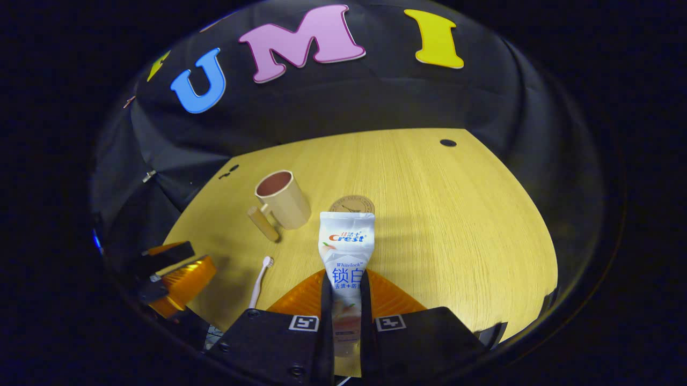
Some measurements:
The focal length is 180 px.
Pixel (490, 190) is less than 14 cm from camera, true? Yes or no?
No.
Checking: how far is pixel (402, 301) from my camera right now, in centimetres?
8.1 cm.
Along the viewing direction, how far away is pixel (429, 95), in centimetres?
41.5 cm.
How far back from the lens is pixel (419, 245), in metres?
0.233 m.
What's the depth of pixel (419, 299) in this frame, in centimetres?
17.0 cm.
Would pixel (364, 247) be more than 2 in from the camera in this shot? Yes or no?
Yes.
